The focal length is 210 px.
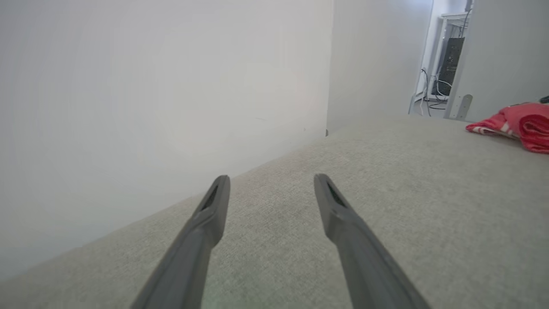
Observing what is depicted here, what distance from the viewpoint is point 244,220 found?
0.20 m

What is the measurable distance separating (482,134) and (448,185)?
208mm

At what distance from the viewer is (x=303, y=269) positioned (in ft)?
0.49

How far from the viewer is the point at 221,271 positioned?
158 millimetres

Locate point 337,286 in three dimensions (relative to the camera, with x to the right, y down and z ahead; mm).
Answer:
(43, 92, 136)

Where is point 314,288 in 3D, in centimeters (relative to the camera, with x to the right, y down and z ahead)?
(2.8, 9.4, 13.6)

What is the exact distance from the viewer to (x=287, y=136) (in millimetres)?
536

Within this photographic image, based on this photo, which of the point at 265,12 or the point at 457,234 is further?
the point at 265,12

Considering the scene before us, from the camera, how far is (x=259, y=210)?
218mm

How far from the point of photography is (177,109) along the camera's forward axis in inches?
13.53

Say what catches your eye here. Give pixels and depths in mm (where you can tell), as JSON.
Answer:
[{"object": "white wall", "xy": [149, 107], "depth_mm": 315}, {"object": "garment", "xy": [519, 125]}]

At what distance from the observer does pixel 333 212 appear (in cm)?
7.9

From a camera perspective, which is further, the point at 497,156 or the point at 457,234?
the point at 497,156

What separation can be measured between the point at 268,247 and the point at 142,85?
0.904 ft

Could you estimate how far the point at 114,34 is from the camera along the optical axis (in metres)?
0.26

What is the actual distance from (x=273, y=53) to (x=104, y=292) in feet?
1.41

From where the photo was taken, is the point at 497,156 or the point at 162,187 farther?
the point at 162,187

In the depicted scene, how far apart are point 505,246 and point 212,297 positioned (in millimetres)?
214
